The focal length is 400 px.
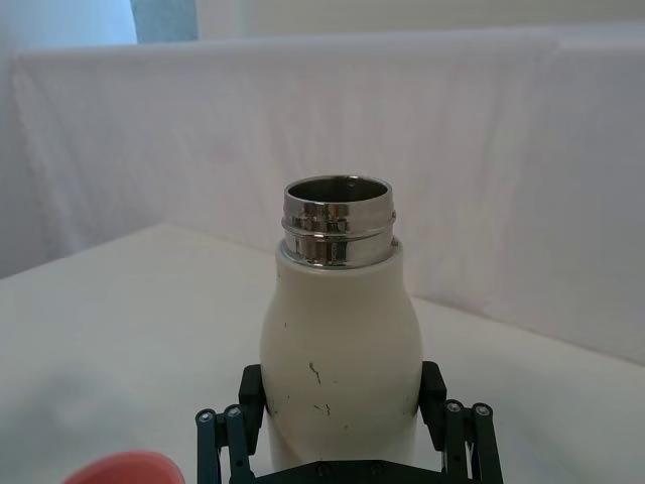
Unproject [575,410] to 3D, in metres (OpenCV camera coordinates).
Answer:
(0.209, 0.136, 0.329)

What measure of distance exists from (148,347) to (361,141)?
1.062ft

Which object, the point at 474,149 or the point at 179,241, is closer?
the point at 474,149

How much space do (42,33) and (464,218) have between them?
98.3 centimetres

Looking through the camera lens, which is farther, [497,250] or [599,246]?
[497,250]

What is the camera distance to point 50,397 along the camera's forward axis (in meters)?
0.351

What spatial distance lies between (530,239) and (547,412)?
0.161 meters

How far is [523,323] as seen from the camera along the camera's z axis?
1.414 feet

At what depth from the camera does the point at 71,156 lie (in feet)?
2.734

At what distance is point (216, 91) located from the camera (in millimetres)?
548

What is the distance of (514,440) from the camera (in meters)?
0.304

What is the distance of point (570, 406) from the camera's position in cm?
33.3

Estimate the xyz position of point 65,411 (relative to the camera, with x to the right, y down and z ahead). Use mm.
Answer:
(-223, 140, 336)

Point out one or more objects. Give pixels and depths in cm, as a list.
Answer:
- pink cup lid [131, 469]: 20.7 cm
- cream-white thermos [339, 333]: 13.5 cm

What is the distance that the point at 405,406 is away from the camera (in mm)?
149

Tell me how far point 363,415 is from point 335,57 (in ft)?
1.318

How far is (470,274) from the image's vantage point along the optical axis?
44.4cm

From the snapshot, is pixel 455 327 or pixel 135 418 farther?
pixel 455 327
